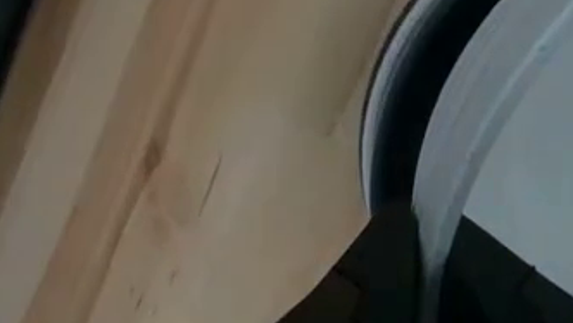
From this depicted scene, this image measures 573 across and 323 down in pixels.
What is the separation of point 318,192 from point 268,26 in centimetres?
7.7

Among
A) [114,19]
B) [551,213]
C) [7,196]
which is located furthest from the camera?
[7,196]

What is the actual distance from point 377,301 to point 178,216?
0.671 feet

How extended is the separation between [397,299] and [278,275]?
20.6 cm

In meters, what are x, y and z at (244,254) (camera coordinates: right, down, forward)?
(-0.018, 0.043, 0.266)

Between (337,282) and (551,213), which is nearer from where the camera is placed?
(337,282)

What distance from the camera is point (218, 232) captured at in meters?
0.26

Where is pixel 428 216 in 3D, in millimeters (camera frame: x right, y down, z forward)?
(23, 9, 90)

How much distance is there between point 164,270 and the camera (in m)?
0.27

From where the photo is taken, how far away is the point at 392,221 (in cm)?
9.1

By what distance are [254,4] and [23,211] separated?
0.446ft

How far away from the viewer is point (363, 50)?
237mm

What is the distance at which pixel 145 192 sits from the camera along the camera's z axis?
0.851ft

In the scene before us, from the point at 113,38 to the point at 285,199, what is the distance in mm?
99

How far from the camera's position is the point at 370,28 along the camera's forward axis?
235mm

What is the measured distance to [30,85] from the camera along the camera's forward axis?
24.9cm

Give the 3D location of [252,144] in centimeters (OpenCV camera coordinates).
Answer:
(-1.4, -0.8, 25.1)

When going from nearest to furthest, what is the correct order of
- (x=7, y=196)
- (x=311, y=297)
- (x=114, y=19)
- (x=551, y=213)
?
(x=311, y=297) < (x=551, y=213) < (x=114, y=19) < (x=7, y=196)

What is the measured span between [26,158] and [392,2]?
17.0cm

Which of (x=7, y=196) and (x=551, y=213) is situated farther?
(x=7, y=196)

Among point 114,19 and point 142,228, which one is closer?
point 114,19

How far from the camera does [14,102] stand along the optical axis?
251mm

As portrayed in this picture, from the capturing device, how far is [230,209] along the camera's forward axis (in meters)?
0.26
